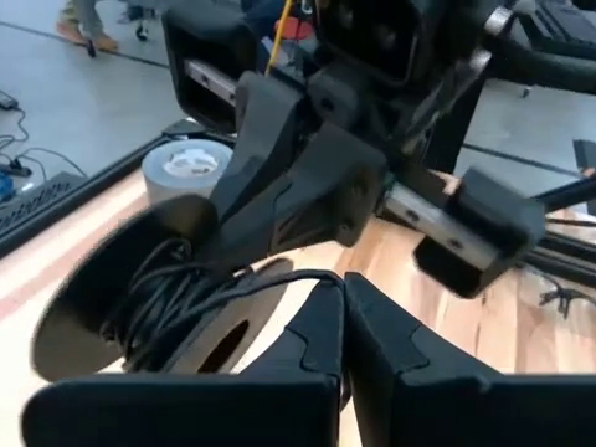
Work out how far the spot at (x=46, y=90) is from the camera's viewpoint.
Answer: 251.0 centimetres
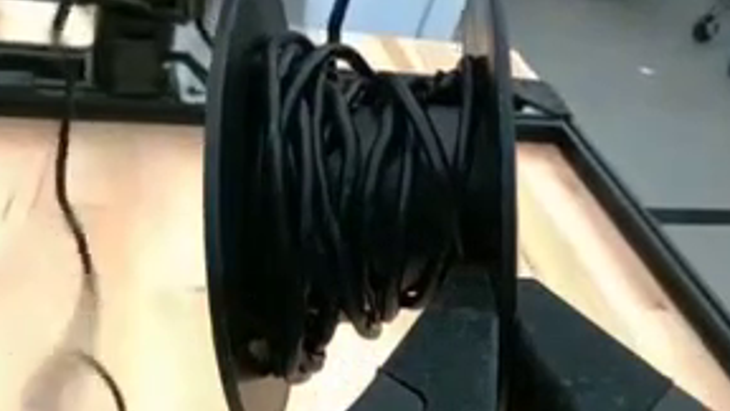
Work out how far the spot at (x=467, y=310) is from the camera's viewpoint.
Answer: 9.0 centimetres
